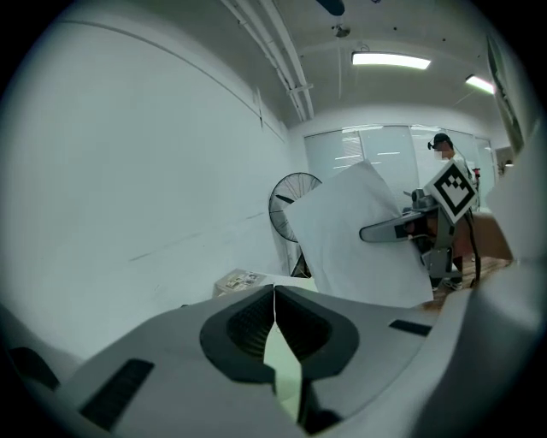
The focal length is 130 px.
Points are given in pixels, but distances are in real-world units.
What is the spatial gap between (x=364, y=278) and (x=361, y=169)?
206mm

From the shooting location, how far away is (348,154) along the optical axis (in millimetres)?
2118

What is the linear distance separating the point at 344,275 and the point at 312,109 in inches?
110.35

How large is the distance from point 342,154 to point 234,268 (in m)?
2.635

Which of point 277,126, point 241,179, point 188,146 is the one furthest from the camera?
point 277,126

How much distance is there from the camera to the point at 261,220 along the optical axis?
115.9 centimetres

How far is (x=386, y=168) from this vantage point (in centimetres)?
186.5

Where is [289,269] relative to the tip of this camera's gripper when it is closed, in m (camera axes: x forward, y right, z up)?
(1.641, 0.217, -0.650)

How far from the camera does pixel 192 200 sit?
1.843 feet

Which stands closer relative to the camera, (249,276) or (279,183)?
(249,276)

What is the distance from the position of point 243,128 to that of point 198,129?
0.519 meters

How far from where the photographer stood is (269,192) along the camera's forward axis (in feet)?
4.478

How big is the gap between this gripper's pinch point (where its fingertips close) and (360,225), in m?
0.184

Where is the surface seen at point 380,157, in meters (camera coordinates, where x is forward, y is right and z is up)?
(1.865, 2.014, 1.177)

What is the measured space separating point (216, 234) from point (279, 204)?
859 millimetres

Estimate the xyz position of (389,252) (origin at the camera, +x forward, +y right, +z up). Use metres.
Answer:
(0.173, 0.198, -0.056)

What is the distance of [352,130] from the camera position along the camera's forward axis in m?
1.954

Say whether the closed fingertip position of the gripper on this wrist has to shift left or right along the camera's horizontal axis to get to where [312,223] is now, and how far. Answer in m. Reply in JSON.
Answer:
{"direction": "right", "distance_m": 0.070}

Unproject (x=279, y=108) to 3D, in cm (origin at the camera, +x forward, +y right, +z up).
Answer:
(213.5, 13.2, 228.8)

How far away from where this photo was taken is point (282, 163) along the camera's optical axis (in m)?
1.863

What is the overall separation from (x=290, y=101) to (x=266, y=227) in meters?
2.893

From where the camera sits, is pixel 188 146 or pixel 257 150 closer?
pixel 188 146

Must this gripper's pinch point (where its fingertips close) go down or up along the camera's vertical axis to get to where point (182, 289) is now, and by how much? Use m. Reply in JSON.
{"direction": "down", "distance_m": 0.251}

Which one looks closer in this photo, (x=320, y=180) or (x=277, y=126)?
(x=277, y=126)

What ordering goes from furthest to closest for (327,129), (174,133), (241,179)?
1. (327,129)
2. (241,179)
3. (174,133)

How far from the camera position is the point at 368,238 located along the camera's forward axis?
187mm

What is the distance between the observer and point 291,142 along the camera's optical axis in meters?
2.475
